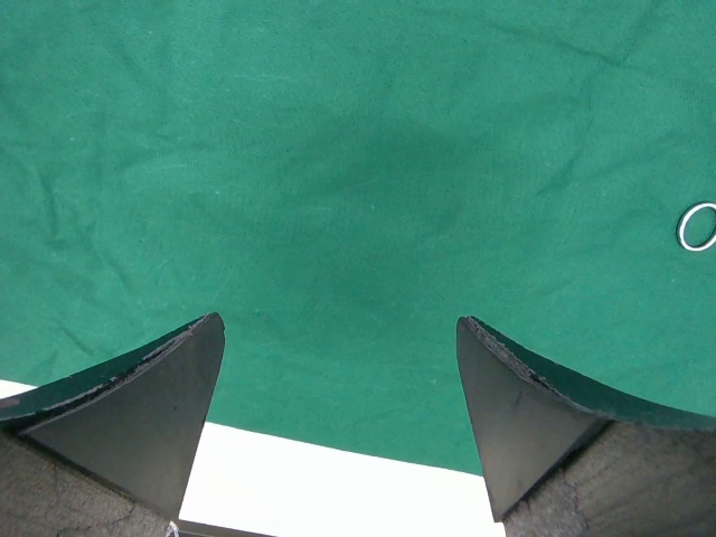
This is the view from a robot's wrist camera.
State whether the instrument appears left or right of the gripper.
Answer:
right
How far ahead, along the approach direction, is the dark green cloth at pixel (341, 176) from the gripper fingers? Measure in centimeters.
Answer:
about 12.9cm
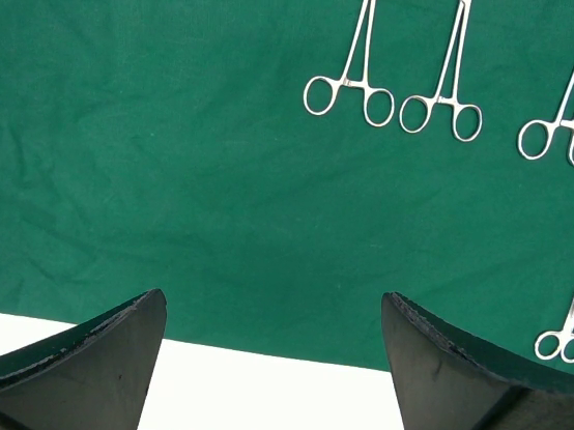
State whether the dark green cloth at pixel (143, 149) appears left or right of the gripper.
Answer:
left
How far ahead, along the approach direction, is the dark green cloth from the gripper fingers? Measure in centimeters.
Answer:
about 17.4cm
